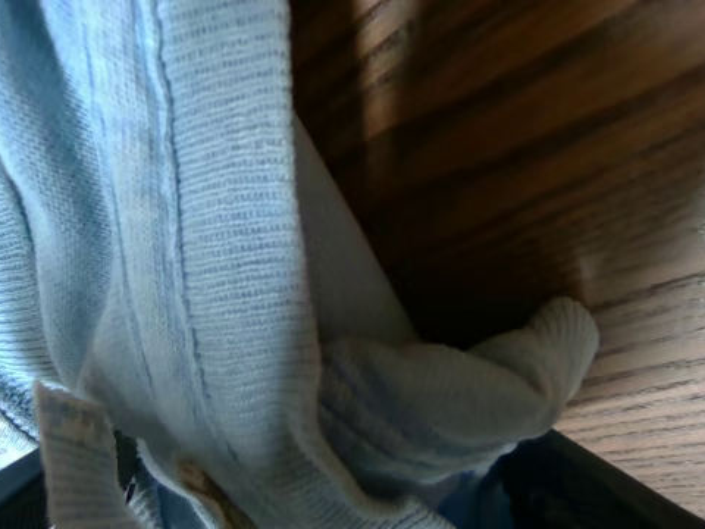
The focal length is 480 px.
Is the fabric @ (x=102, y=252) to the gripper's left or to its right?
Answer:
left
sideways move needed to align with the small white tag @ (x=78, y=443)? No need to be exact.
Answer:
left by 4 centimeters
